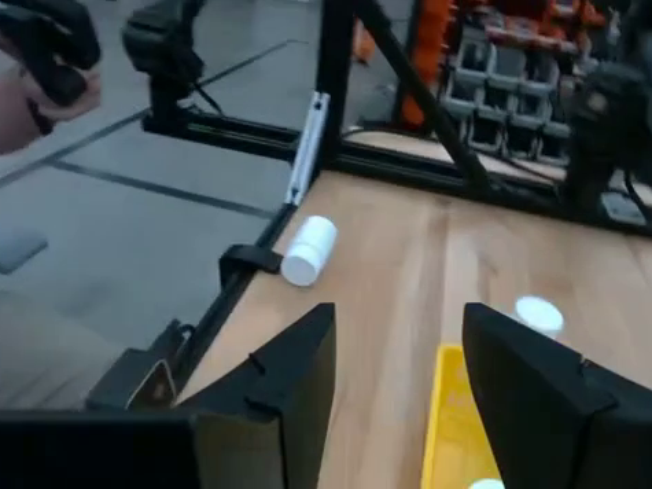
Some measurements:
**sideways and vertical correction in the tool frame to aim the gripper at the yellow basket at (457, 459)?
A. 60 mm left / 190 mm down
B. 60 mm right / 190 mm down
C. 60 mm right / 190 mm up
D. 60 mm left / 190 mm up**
B. 60 mm right / 190 mm down

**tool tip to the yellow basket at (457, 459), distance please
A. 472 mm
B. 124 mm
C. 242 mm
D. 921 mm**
C. 242 mm

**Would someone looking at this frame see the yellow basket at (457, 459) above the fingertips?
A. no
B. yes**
A. no

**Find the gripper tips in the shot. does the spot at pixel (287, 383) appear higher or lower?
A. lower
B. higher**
A. lower

